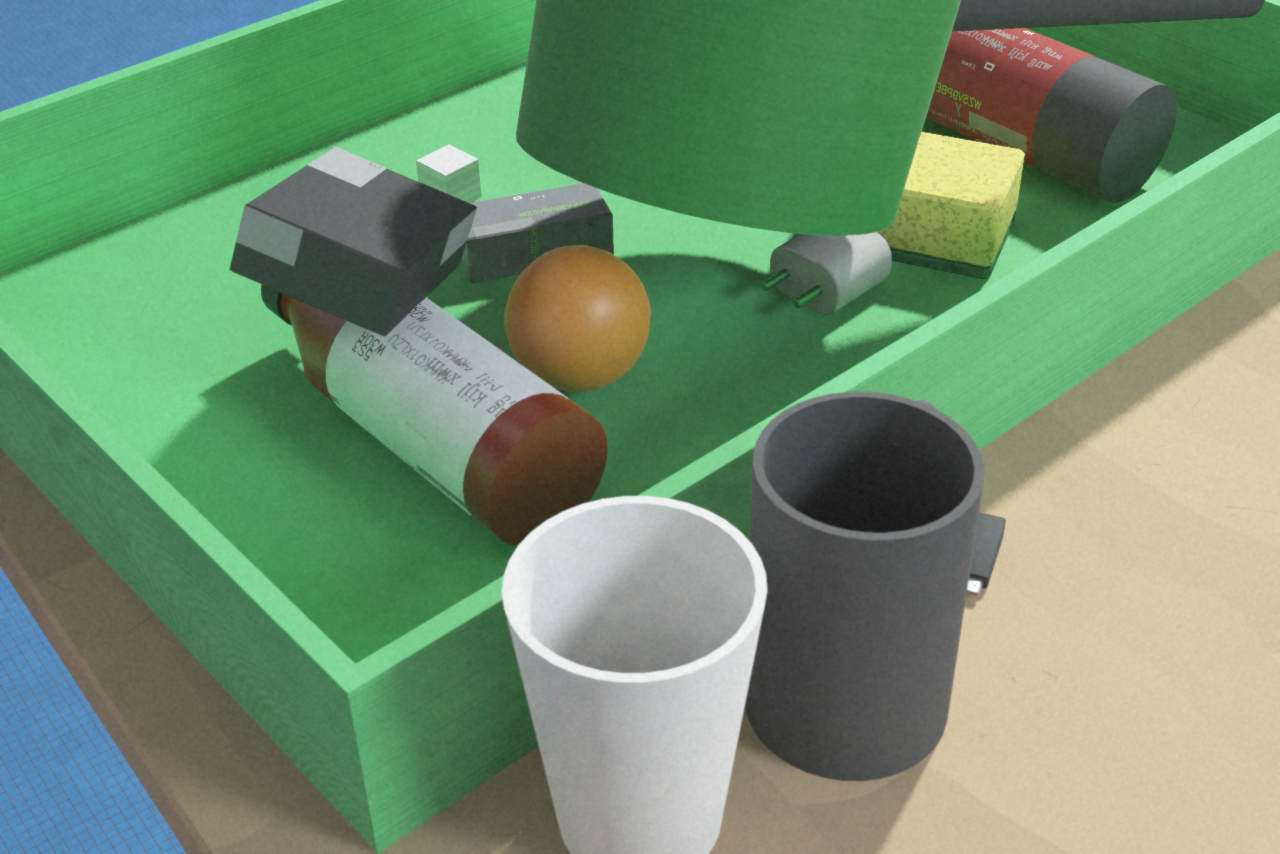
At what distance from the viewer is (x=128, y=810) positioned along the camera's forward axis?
66.53 inches

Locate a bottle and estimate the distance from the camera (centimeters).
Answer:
(455, 412), 60.9 centimeters

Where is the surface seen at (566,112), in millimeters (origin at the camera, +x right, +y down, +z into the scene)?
(-29, -122, 644)

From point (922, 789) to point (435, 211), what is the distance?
0.979 feet

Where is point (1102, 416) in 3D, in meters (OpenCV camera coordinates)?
(0.192, -0.004, 0.688)

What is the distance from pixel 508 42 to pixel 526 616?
520 millimetres

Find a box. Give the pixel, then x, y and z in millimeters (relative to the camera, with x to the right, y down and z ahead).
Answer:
(353, 239), at (-107, -70, 622)

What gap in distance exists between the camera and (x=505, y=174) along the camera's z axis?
843 millimetres

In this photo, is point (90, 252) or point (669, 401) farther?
point (90, 252)

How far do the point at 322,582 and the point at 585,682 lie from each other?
20.1 centimetres

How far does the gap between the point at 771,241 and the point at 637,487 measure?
188 millimetres

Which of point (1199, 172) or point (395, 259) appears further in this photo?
point (1199, 172)

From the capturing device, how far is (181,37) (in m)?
3.072

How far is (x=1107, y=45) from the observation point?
0.904m

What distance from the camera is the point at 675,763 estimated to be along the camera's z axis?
1.538ft

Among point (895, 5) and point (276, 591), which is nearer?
point (276, 591)

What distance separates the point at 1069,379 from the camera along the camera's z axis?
2.290 feet

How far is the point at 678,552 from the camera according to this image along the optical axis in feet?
1.641

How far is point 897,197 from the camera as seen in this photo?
26.72 inches
